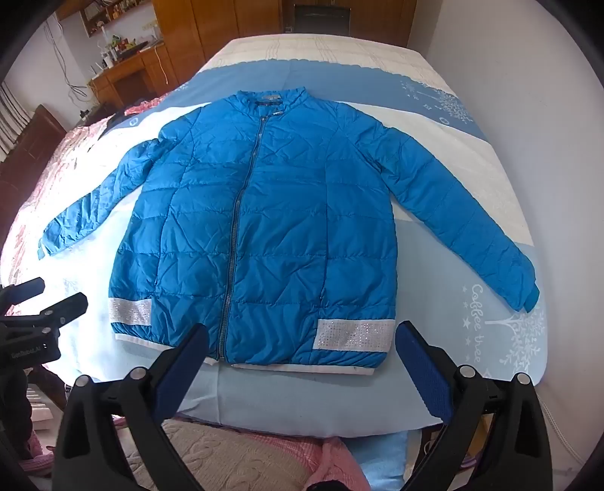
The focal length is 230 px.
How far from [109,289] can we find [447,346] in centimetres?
51.4

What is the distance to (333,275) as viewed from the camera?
28.2 cm

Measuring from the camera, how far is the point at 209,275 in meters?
0.284

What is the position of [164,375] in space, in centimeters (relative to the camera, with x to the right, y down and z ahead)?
(-4.8, 4.2, 6.3)

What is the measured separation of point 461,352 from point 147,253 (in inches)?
19.44

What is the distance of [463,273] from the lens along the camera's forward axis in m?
0.305

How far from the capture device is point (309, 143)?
1.252ft

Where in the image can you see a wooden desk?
(125,76)

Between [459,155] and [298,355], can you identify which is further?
[459,155]

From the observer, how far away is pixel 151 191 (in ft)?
1.122

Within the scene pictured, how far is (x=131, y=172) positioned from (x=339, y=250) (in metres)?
0.429

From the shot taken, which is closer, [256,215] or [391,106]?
[256,215]

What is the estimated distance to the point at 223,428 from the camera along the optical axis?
23.6 centimetres

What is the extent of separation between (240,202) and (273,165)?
9.0 centimetres

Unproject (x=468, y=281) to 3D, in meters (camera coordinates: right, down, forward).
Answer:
(0.268, 0.040, 0.300)

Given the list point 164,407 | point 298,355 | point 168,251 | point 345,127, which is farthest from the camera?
point 345,127

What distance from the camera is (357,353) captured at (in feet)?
0.802

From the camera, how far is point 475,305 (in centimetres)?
28.6

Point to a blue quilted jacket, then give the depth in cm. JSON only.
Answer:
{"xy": [264, 227], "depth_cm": 30.5}
